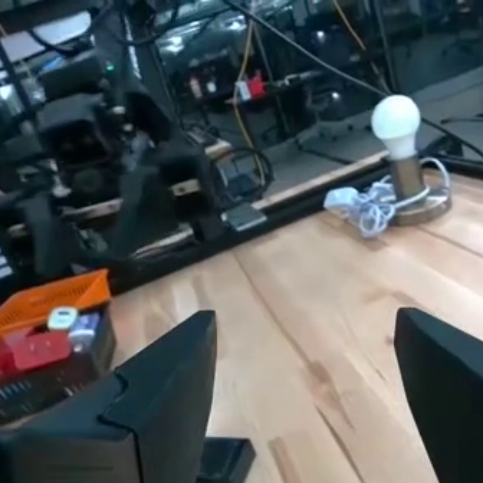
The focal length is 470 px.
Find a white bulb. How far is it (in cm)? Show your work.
Pixel: (394, 120)
Opposite edges: (396, 95), (396, 158)
Apparent size = 158 − 95 = 63 px
Real size ≈ 8.0 cm
Distance from the camera = focal length × real size ÷ apparent size = 470 × 8.0 ÷ 63 = 59.7 cm
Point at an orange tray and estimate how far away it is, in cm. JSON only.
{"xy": [91, 285], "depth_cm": 62.9}
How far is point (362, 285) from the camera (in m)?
0.494
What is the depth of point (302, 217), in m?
0.745
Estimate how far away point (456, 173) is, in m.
0.707
